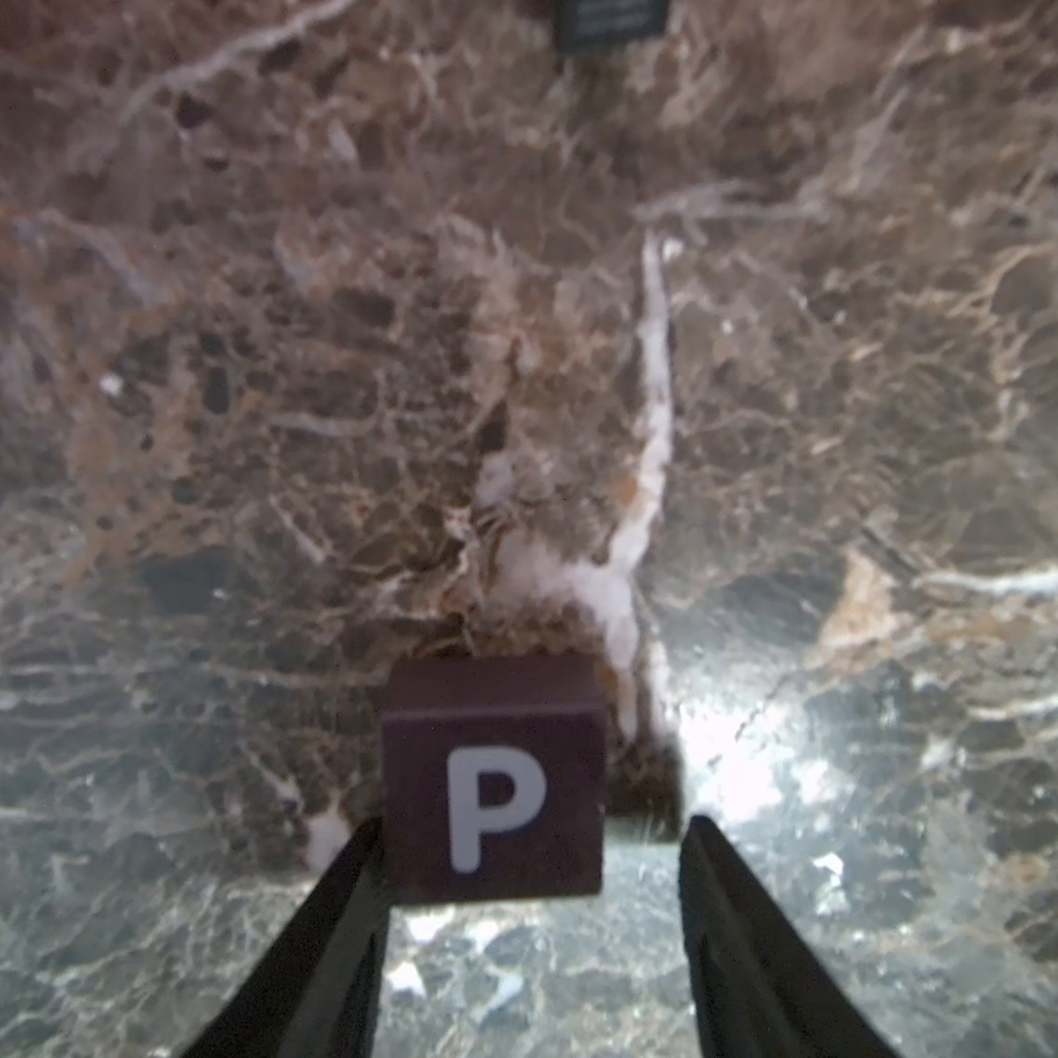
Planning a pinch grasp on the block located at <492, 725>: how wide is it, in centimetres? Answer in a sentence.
The true width of the block located at <492, 725> is 2.9 cm.
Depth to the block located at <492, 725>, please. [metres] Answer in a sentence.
The block located at <492, 725> has a depth from the camera of 0.076 m.
